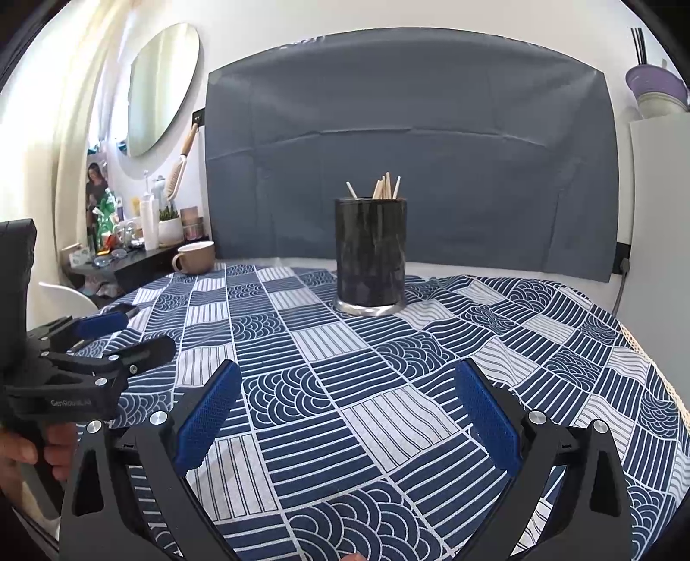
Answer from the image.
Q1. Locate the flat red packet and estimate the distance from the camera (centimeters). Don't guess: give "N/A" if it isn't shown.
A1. N/A

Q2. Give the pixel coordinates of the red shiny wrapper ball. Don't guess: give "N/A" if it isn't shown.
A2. N/A

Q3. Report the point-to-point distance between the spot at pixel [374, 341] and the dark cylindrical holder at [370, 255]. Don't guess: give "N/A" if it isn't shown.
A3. 12 centimeters

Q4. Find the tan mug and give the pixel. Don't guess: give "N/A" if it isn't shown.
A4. [196, 257]

